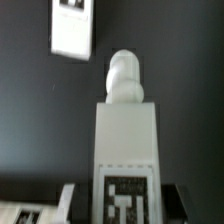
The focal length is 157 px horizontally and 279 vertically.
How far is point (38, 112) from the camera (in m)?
0.17
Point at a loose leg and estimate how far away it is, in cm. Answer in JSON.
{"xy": [72, 28], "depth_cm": 12.9}
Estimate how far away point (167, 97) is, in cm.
17.6
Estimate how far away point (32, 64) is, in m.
0.16
